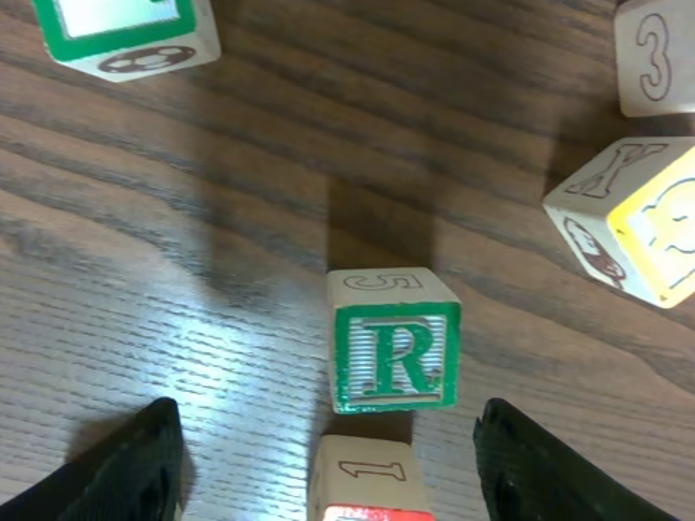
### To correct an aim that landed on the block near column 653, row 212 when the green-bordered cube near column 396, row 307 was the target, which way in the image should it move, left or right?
left

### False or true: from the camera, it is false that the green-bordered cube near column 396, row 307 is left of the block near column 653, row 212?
false

